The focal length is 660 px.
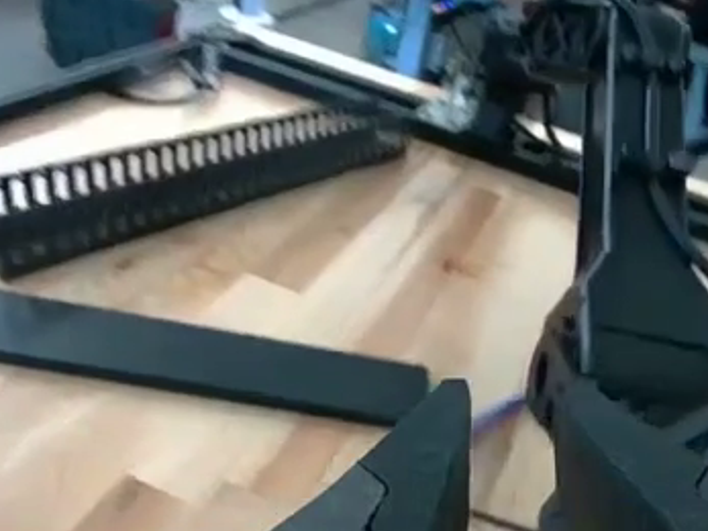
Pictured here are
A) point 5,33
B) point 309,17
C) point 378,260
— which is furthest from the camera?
point 309,17

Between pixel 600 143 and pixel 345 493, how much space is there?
0.865ft

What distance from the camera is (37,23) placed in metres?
3.486

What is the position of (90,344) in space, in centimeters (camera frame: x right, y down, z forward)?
(-14.9, 4.6, 40.0)

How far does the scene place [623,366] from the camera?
0.228 meters

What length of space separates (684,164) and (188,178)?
1.173ft

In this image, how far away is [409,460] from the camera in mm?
74

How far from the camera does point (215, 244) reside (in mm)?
516

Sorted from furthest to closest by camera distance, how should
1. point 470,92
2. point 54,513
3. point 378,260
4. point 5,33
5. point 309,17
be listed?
point 309,17 > point 5,33 > point 470,92 > point 378,260 > point 54,513

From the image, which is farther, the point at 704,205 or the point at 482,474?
the point at 704,205

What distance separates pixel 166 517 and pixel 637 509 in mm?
294

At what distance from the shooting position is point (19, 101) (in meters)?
0.622

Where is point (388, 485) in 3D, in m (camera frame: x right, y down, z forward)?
(0.004, 0.023, 0.069)

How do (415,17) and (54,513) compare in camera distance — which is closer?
(54,513)

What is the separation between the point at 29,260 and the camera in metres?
0.453

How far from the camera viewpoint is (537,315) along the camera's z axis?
500 millimetres

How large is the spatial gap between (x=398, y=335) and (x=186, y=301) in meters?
0.143

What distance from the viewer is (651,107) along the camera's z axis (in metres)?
0.297

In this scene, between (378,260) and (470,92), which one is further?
(470,92)

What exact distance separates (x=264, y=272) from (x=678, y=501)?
444 millimetres

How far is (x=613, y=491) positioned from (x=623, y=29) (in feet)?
0.988

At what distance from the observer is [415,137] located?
2.443ft

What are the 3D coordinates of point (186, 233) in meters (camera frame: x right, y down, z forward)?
(-0.124, -0.023, 0.523)
